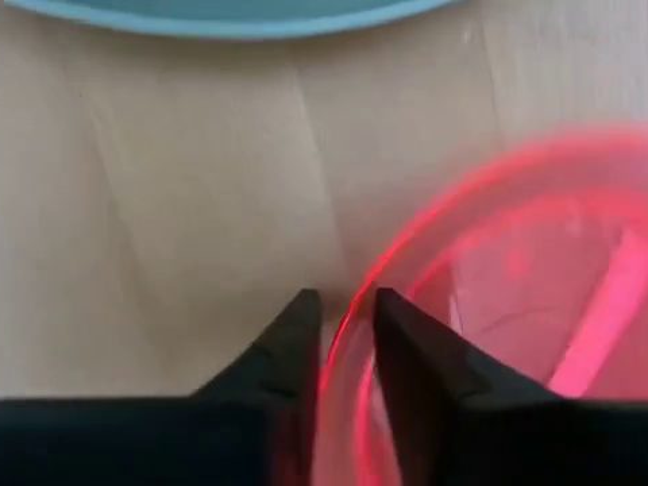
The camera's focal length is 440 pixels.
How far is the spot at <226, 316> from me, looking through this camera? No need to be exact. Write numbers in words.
ninety-nine millimetres

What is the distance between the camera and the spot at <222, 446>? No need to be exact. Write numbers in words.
thirty-five millimetres

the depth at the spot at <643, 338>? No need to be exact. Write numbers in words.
one hundred twenty millimetres

